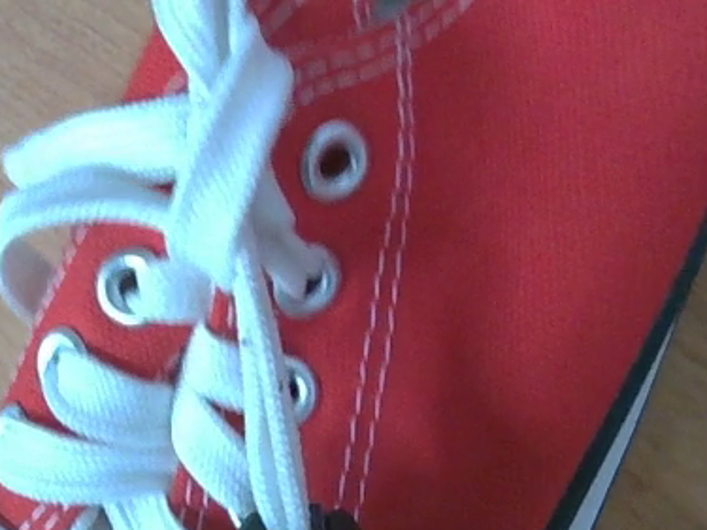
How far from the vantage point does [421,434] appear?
98 mm

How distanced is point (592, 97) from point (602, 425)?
39 mm

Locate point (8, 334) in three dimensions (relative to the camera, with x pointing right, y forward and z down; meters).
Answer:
(-0.083, 0.170, 0.017)

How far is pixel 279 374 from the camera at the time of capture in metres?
0.09

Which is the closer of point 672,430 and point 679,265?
point 679,265

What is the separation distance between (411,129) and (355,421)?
0.129 ft

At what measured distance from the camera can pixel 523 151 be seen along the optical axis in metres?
0.09

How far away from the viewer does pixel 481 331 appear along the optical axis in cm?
9.4

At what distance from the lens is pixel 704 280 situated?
11.5 cm

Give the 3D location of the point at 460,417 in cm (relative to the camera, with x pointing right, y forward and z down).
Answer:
(1.4, 9.6, 2.0)

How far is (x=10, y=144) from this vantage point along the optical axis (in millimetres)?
176

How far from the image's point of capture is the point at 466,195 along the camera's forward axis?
0.10 m

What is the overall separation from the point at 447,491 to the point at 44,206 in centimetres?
6.3

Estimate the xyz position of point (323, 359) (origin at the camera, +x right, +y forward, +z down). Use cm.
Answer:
(-0.4, 10.0, 1.3)

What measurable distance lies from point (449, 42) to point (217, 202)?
39 millimetres

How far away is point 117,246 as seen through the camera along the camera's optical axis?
0.303ft

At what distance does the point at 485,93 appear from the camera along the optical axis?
94 millimetres

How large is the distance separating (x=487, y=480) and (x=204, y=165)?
5.4 centimetres

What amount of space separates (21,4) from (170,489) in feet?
0.45

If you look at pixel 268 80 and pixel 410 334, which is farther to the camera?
pixel 410 334

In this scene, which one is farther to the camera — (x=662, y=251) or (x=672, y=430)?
(x=672, y=430)
